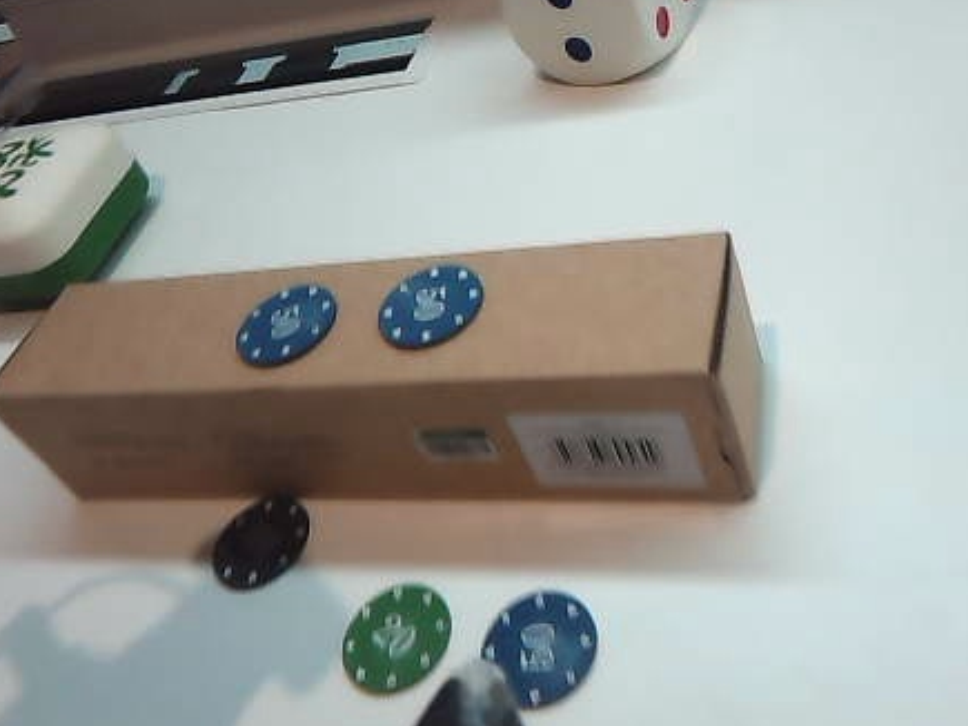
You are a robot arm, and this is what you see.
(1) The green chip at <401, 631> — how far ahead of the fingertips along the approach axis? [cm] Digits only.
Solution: 17.1
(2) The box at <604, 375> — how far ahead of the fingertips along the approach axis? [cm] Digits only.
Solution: 18.9
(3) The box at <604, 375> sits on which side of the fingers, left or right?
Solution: right
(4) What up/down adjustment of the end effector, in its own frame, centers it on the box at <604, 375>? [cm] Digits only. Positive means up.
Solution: -10.4
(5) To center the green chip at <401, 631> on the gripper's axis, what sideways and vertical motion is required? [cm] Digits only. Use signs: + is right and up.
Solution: -5.2, -19.9
